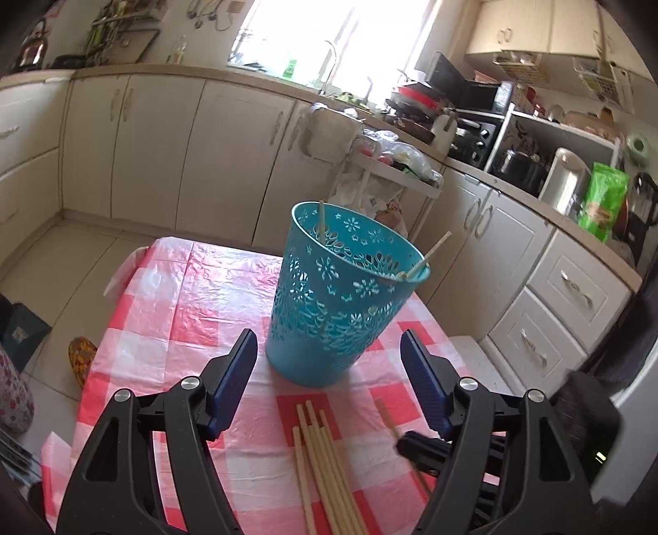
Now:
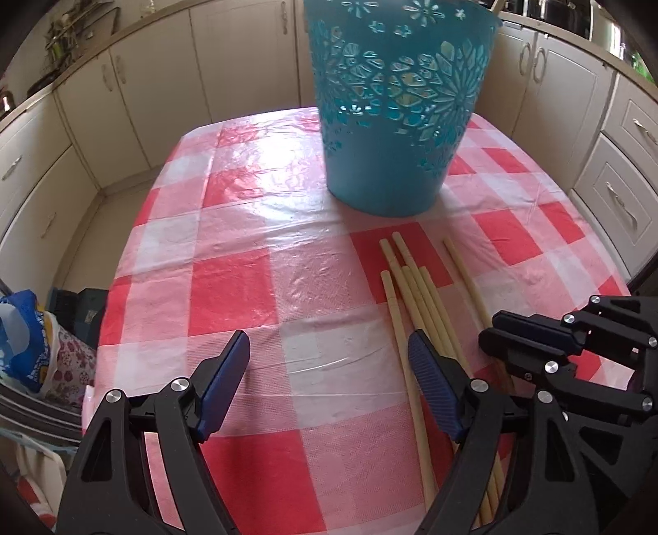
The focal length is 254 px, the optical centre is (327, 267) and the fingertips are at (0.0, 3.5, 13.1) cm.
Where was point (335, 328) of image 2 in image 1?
[260, 457]
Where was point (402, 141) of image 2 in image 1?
[325, 353]
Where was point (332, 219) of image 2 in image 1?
[265, 382]
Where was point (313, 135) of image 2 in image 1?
[264, 291]
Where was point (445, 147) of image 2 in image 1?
[354, 356]
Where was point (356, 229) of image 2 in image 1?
[282, 392]
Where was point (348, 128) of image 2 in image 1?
[291, 333]
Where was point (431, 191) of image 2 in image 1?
[339, 374]
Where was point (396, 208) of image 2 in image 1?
[312, 383]
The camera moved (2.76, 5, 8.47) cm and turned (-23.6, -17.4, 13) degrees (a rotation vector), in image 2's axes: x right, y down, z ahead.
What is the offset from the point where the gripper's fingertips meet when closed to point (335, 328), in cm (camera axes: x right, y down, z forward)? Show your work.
In image 1: (260, 457)
Lens distortion: too large to triangulate
Depth ≈ 13.6 cm
Right of the camera = (x - centre x) · depth / focal length = (335 - 327) · 13.6 / 254 = 0.4 cm
Down from the camera = (y - centre y) · depth / focal length = (328 - 267) · 13.6 / 254 = 3.3 cm
Offset = (right, down, depth) - fingertips = (0.4, 3.3, 13.6) - (0.0, 3.5, 13.1) = (0.4, -0.2, 0.5) cm
Would closing now pinch that exact spot? maybe
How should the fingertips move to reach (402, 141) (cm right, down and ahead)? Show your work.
In image 1: (325, 353)
Lens distortion: too large to triangulate
Depth ≈ 13.1 cm
Right of the camera ≈ 4.4 cm
Down from the camera ≈ -7.4 cm
Offset = (right, down, depth) - fingertips = (4.4, -7.4, 13.1) - (0.0, 3.5, 13.1) = (4.4, -10.9, 0.0) cm
Would closing now pinch that exact spot? no
